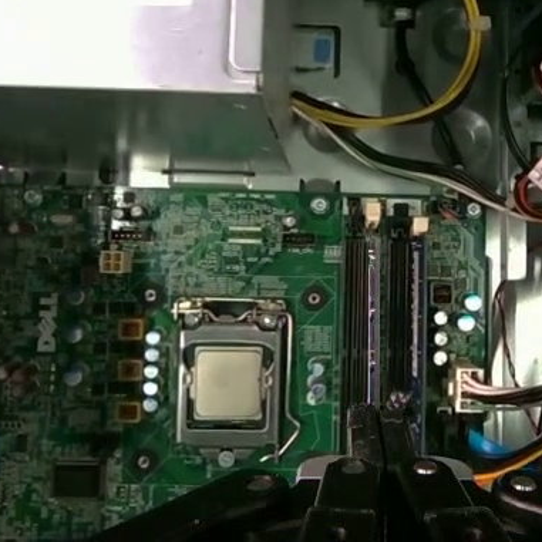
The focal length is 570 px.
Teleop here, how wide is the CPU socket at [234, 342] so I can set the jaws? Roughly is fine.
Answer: I'd put it at 48 mm.
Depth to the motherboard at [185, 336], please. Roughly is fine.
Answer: About 253 mm.
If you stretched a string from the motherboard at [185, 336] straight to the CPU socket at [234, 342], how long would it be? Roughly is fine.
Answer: About 22 mm apart.
